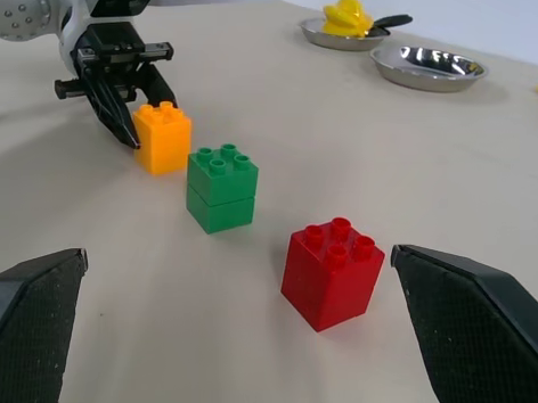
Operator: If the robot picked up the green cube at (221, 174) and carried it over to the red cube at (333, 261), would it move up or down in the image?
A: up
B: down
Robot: B: down
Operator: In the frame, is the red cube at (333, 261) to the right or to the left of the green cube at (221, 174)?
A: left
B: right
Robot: B: right
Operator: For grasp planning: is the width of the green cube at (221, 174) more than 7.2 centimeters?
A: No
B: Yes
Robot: A: No
